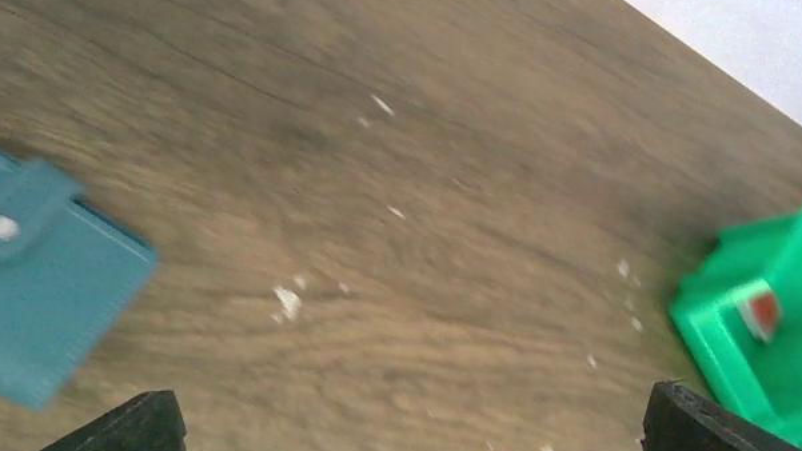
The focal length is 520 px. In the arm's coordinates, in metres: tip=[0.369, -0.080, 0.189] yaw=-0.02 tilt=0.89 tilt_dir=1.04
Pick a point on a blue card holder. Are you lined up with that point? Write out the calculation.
Blue card holder: at (63, 271)
Where the gripper would land, going straight down: (214, 408)
Error right in the image ≈ -0.067 m
Error up in the image ≈ 0.053 m
Image right, in the arm's axes = (cos(yaw), sin(yaw)) = (cos(-0.02), sin(-0.02)) = (1.000, -0.020)
Image up, in the arm's axes = (-sin(yaw), cos(yaw)) = (0.020, 1.000)
Move = error right × image right + error up × image up = -0.067 × (1.000, -0.020) + 0.053 × (0.020, 1.000) = (-0.066, 0.054) m
Goal = tip + move = (0.369, -0.080) + (-0.066, 0.054) = (0.303, -0.026) m
Distance to move = √((-0.066)² + 0.054²) = 0.085 m
Lined up (within 0.02 m)? 0.085 ≥ 0.02, so no
